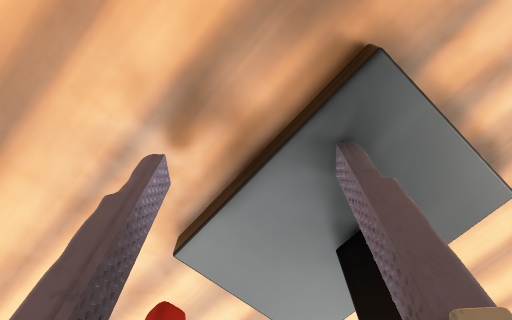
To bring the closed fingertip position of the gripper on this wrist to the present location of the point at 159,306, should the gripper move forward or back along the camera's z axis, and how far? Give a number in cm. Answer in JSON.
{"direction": "back", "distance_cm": 3.1}

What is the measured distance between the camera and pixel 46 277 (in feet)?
0.30

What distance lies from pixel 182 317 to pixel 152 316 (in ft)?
0.04

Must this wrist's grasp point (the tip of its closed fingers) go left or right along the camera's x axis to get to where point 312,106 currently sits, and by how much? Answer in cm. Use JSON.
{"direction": "right", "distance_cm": 2.9}

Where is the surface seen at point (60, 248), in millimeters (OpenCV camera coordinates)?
(-119, 54, 211)

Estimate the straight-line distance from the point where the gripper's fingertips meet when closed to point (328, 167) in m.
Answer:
0.04

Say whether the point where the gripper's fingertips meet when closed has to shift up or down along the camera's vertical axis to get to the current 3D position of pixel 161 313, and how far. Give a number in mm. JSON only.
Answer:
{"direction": "down", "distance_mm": 57}

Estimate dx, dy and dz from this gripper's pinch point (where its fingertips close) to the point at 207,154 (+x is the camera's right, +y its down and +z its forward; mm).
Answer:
(-24, -5, 18)

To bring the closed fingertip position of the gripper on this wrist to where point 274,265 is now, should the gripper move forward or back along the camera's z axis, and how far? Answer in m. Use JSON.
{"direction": "forward", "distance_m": 0.027}

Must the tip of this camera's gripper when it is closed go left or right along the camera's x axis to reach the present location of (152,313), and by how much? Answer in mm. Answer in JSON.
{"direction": "left", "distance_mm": 38}

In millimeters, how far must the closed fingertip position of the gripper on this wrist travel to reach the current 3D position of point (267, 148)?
16

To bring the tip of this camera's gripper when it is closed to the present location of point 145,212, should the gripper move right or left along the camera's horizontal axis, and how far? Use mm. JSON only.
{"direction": "left", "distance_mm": 40}

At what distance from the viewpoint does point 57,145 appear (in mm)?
183

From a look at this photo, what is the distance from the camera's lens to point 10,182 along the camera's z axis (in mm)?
192

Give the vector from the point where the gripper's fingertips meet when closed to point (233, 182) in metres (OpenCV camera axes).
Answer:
(-0.010, 0.010, 0.020)

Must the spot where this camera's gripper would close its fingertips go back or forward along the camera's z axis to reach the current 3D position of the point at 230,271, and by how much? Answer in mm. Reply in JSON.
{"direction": "forward", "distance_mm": 28}

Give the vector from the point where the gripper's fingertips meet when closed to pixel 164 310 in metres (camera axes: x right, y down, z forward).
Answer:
(-0.034, 0.057, -0.033)

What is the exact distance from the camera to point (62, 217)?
20.2 centimetres
